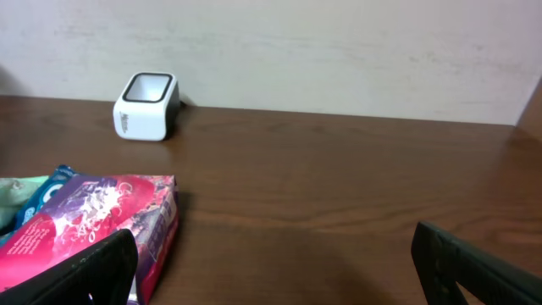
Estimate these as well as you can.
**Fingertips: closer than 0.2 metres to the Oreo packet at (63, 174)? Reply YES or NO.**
NO

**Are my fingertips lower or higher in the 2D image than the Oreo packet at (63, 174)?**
lower

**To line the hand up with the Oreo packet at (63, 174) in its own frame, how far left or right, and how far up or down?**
left by 0.254 metres, down by 0.093 metres

